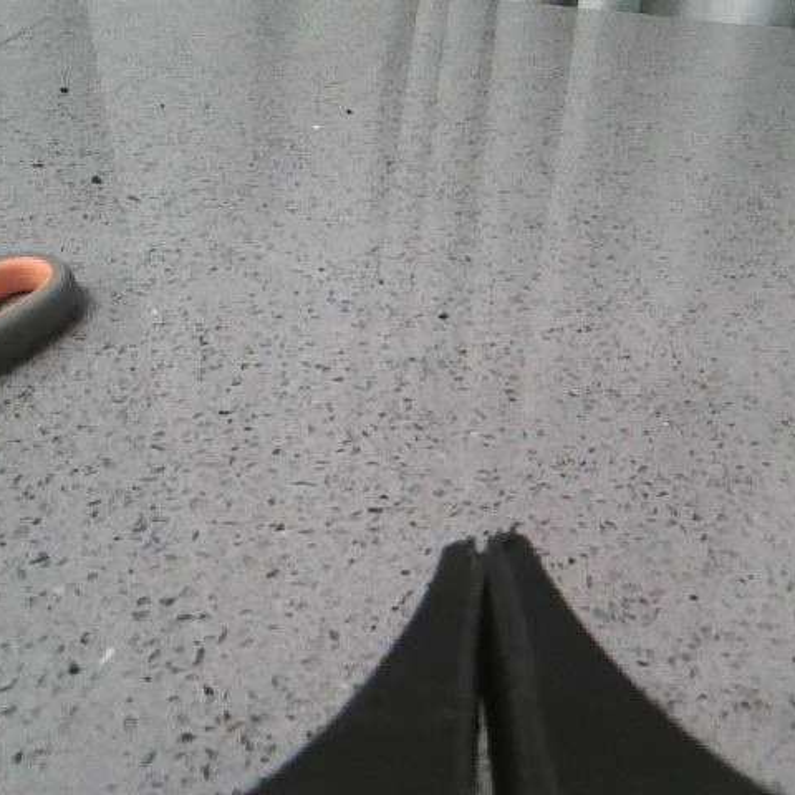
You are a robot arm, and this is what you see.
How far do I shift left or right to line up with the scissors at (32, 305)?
left by 11.8 cm

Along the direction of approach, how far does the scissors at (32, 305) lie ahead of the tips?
about 10.9 cm

